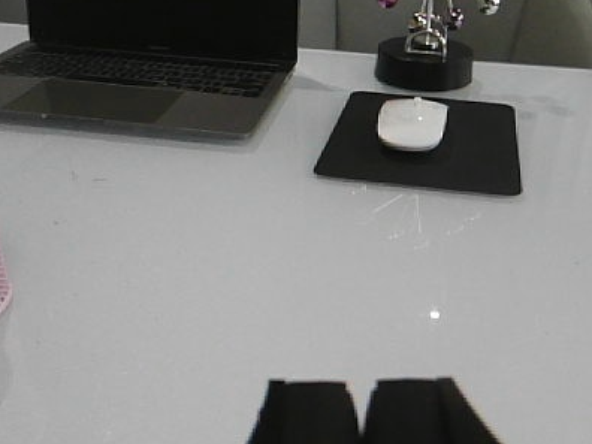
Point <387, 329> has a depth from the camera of 0.40 m.
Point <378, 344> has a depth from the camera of 0.39 m.
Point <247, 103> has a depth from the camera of 0.69 m.
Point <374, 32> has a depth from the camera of 1.02 m.
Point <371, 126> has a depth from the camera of 0.67 m.
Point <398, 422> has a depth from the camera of 0.10 m.
